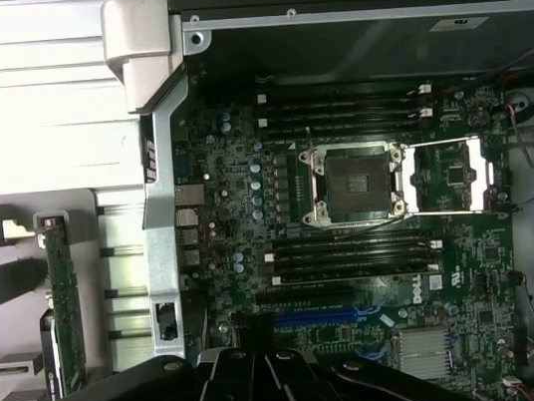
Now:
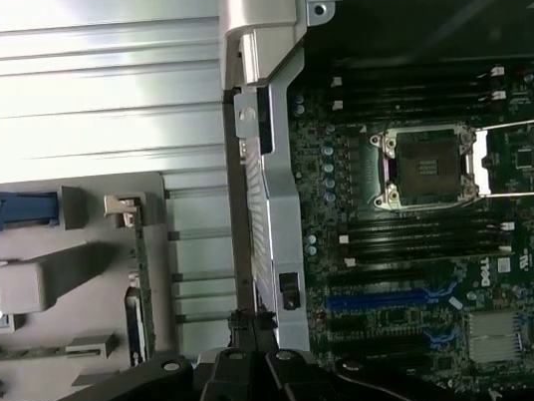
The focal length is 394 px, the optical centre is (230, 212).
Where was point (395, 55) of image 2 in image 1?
[320, 72]
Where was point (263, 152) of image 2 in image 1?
[148, 181]
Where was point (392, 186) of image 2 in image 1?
[320, 203]
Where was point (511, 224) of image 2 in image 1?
[439, 243]
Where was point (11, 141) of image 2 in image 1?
out of view
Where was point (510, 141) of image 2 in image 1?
[441, 158]
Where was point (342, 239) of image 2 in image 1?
[267, 258]
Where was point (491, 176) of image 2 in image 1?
[422, 193]
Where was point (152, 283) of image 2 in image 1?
[83, 300]
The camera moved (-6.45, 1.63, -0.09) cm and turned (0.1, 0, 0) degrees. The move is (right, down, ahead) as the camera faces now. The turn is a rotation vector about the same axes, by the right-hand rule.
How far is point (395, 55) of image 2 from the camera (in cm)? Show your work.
Same point in image 1: (320, 72)
Lens distortion: small
Corrected for the turn = (320, 72) rotated by (-0.1, 0, 0) degrees = (320, 73)
Disparity in x = 320 - 395 = -75 px
Pixels from centre = 320 - 230 = 90 px
Depth = (focal length × move right - pixels from centre × move ahead) / disparity = (394 × (-6.45) - 90 × (-0.09)) / (-75) = (-2541.3 - (-8.1)) / (-75) = -2533.2 / (-75) = 33.8 cm
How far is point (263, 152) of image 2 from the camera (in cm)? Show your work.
Same point in image 1: (148, 181)
Lens distortion: small
Corrected for the turn = (148, 181) rotated by (-0.1, 0, 0) degrees = (148, 182)
Disparity in x = 148 - 263 = -115 px
Pixels from centre = 148 - 230 = -82 px
Depth = (focal length × move right - pixels from centre × move ahead) / disparity = (394 × (-6.45) - (-82) × (-0.09)) / (-115) = (-2541.3 - 7.38) / (-115) = -2548.68 / (-115) = 22.2 cm
